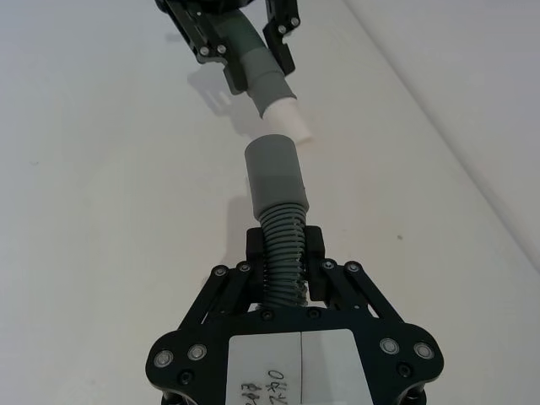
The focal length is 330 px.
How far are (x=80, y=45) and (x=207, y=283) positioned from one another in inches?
12.56

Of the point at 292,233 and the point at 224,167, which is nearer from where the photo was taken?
the point at 292,233

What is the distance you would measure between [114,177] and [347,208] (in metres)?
0.204

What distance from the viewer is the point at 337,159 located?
1.094 feet

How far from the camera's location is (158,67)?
340mm

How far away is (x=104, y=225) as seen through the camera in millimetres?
250

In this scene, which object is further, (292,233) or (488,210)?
(488,210)

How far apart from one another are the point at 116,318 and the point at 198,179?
125 millimetres

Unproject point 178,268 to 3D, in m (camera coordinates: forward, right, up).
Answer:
(0.247, -0.070, -0.049)

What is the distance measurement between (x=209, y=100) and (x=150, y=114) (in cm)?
6.0

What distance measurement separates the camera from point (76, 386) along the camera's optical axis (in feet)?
0.653

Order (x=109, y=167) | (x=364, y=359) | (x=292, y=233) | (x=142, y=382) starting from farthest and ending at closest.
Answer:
(x=109, y=167) > (x=142, y=382) > (x=292, y=233) > (x=364, y=359)

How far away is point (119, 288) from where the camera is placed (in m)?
0.231

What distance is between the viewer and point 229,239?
0.876 ft

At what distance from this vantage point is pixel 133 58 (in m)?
0.339

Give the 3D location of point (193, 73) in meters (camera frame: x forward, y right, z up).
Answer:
(0.347, -0.082, 0.135)

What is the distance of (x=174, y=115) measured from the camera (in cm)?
31.6

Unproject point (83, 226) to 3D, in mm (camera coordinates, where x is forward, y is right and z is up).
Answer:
(246, -141, -18)

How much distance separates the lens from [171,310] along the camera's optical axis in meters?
0.232

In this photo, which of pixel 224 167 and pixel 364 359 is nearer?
pixel 364 359

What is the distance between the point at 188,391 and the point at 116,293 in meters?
0.161

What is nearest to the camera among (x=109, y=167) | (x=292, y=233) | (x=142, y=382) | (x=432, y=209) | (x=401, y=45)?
(x=292, y=233)

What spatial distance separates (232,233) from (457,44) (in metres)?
0.350
